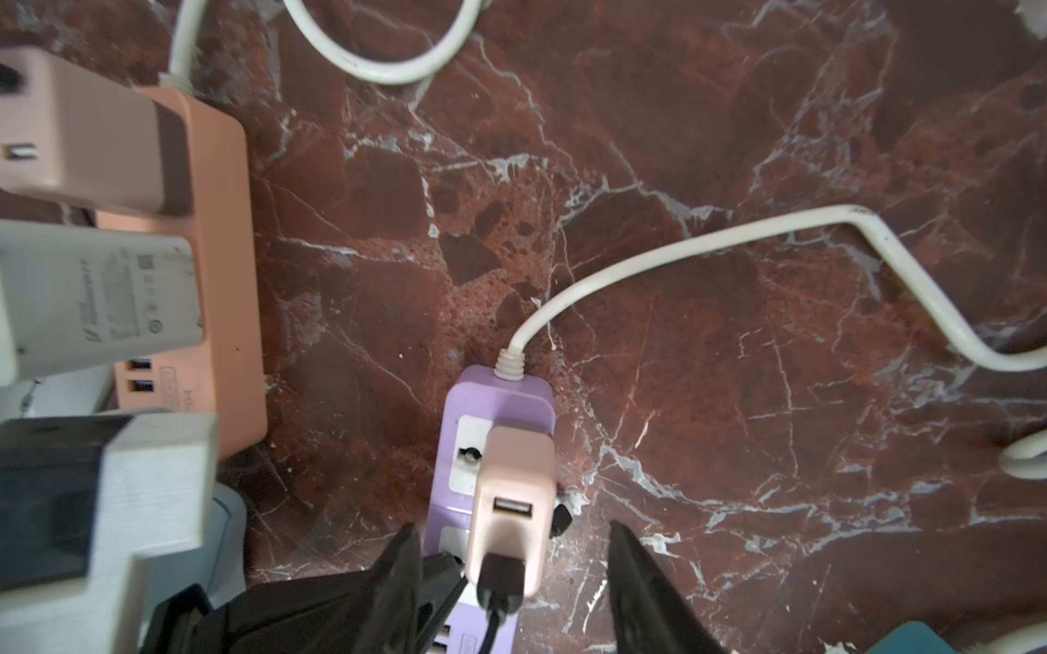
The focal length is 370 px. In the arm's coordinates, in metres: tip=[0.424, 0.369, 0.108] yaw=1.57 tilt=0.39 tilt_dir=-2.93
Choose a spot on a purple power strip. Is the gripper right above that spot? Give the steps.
Purple power strip: at (485, 403)
Spot straight below the gripper: (519, 495)
Offset right in the image ≈ -0.018 m
Offset up in the image ≈ 0.015 m
Image right, in the arm's axes = (cos(yaw), sin(yaw)) = (cos(1.57), sin(1.57)) = (0.001, 1.000)
Image up, in the arm's axes = (-sin(yaw), cos(yaw)) = (-1.000, 0.001)
Move = offset right * image right + offset up * image up = -0.018 * (0.001, 1.000) + 0.015 * (-1.000, 0.001) = (-0.015, -0.018) m
New position = tip + move = (0.424, 0.369) + (-0.015, -0.018) = (0.409, 0.351) m
Distance to move = sqrt((-0.015)^2 + (-0.018)^2) = 0.023 m
Lined up (within 0.02 m)? 0.023 >= 0.02, so no
